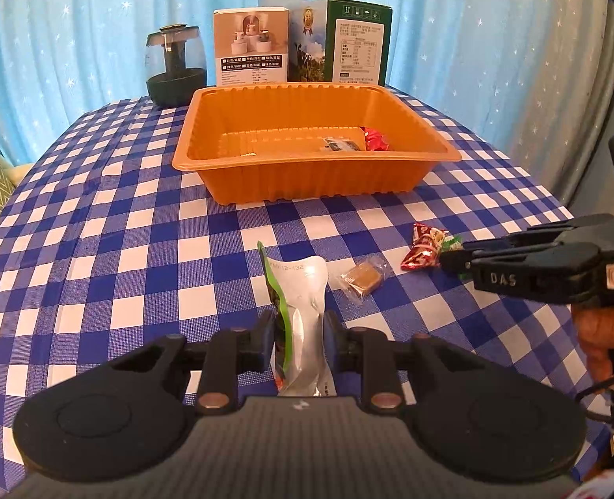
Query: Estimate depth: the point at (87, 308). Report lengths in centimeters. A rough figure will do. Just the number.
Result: 18
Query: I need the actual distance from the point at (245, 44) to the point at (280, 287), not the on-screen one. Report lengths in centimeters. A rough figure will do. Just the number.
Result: 48
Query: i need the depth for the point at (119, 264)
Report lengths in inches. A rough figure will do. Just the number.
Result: 9
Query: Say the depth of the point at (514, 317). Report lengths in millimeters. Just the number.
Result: 202
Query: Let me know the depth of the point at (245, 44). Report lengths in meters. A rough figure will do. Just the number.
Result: 0.42
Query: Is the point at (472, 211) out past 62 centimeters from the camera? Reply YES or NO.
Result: NO.
